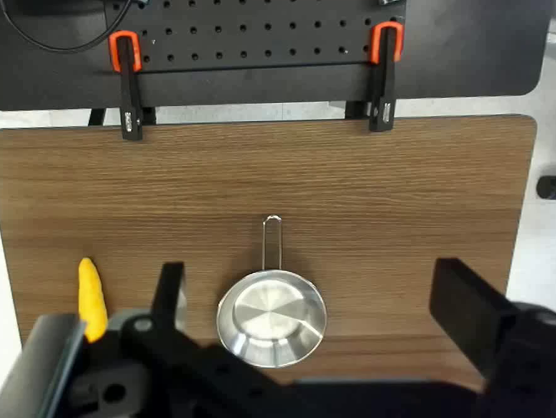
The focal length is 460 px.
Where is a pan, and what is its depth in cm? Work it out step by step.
Pixel: (270, 318)
Edges: (242, 278), (327, 323)
Size in the image = √((327 - 242)² + (323 - 278)²) = 96 px
True size ≈ 11.9 cm
Depth = focal length · true size / size in the image = 460 · 11.9 / 96 = 57.0 cm
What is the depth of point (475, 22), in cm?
47.2
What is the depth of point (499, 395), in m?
0.09
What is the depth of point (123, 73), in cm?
46.1
